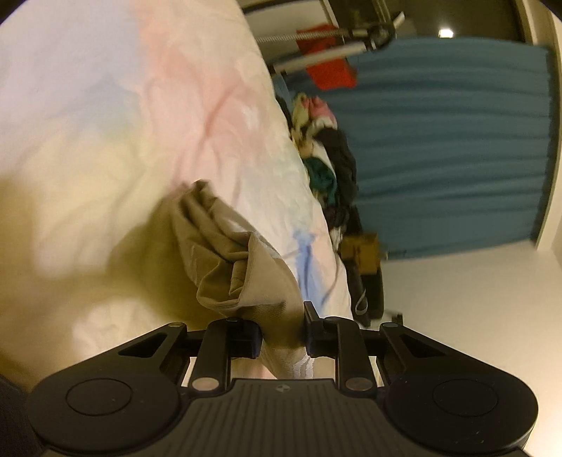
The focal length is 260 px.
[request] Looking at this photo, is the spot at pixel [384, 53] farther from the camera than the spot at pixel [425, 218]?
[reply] Nope.
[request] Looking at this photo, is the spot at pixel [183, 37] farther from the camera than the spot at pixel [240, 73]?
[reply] Nope.
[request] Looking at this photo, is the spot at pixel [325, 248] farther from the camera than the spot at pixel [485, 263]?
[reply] Nope.
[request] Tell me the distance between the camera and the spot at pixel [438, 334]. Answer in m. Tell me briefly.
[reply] Its depth is about 1.448 metres.
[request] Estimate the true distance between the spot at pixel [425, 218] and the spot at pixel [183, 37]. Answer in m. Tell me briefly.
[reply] My estimate is 1.920 metres.
